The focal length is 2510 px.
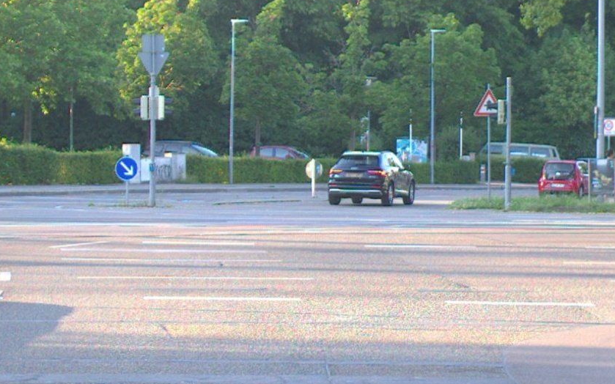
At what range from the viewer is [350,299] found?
25412mm

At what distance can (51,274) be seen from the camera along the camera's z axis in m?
28.4

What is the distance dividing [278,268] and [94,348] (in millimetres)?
10514

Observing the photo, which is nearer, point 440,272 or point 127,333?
point 127,333

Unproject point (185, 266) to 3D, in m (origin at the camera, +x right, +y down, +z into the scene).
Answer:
(-1.46, 0.88, 29.92)

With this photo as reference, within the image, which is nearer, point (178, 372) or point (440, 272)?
point (178, 372)

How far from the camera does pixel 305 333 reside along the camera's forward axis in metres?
21.3

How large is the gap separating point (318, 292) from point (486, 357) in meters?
6.97

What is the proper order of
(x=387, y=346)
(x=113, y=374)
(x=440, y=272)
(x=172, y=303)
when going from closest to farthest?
(x=113, y=374) → (x=387, y=346) → (x=172, y=303) → (x=440, y=272)

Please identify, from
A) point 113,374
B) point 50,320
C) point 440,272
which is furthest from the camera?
point 440,272

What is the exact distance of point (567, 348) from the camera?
67.2 feet

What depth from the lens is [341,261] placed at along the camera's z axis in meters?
31.0

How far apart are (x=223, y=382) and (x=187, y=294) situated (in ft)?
27.8

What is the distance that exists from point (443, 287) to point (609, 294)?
180 cm

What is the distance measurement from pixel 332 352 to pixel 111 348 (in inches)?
67.5

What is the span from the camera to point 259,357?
18994 mm

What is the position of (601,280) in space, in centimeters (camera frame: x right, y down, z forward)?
(332, 99, 2828)

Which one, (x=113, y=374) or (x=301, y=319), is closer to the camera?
(x=113, y=374)

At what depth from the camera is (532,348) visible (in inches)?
802

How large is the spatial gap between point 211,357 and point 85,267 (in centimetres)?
1092

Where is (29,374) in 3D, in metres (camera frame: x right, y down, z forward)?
(-1.90, 1.24, 17.24)

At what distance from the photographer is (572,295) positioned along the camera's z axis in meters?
26.5

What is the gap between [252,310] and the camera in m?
23.7
